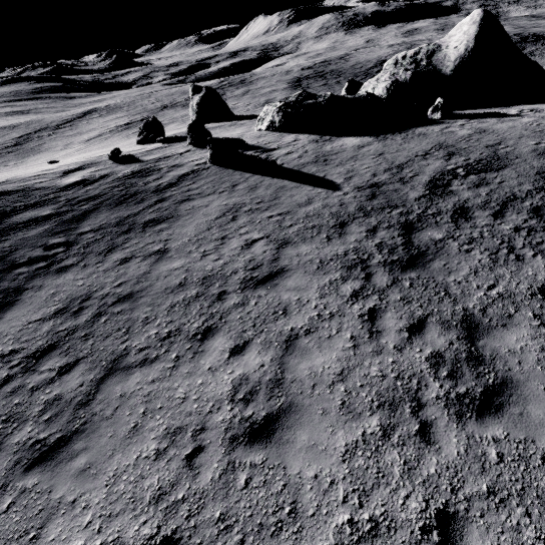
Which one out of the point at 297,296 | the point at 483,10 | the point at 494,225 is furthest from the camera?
the point at 483,10

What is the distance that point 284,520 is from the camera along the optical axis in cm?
501

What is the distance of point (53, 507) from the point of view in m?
5.78

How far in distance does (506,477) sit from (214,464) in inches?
185

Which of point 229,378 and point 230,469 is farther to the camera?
point 229,378

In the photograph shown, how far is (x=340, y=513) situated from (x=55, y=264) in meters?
11.4

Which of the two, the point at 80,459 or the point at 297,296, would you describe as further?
the point at 297,296

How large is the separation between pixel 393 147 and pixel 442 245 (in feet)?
28.0

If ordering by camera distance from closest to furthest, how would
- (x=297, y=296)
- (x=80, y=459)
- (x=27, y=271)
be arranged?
1. (x=80, y=459)
2. (x=297, y=296)
3. (x=27, y=271)

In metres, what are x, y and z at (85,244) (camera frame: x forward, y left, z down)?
(12.24, 6.87, -1.05)

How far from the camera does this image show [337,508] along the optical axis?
4993mm

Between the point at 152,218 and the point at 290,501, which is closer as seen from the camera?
the point at 290,501

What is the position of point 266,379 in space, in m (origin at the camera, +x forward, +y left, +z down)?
(6.91, 0.10, 2.25)

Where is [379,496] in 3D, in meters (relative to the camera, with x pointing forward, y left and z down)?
(5.00, -1.66, 3.44)

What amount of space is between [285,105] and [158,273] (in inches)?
658

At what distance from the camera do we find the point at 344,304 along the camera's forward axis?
8.13m

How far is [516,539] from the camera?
4.32m

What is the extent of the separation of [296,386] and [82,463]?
416 centimetres

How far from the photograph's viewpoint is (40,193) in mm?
16755

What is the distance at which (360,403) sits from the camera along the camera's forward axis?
616 centimetres

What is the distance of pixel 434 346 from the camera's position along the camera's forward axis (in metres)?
6.80

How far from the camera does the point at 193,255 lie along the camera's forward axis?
35.2ft

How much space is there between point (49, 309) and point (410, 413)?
9.91 metres
